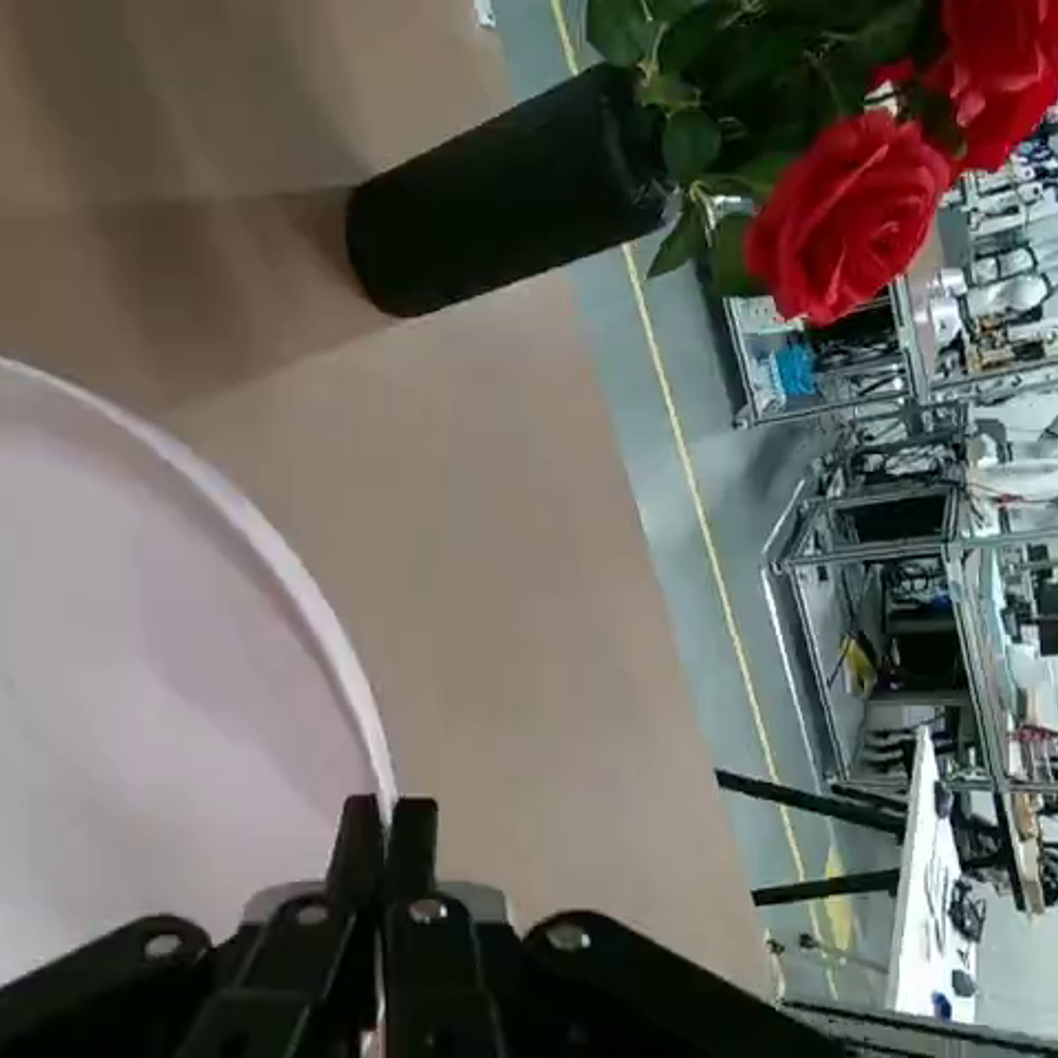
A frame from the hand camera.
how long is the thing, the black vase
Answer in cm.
20.1 cm
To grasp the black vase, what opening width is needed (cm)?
9.2 cm
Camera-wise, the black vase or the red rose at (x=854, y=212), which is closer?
The red rose
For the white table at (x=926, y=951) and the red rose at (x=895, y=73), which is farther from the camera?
The white table
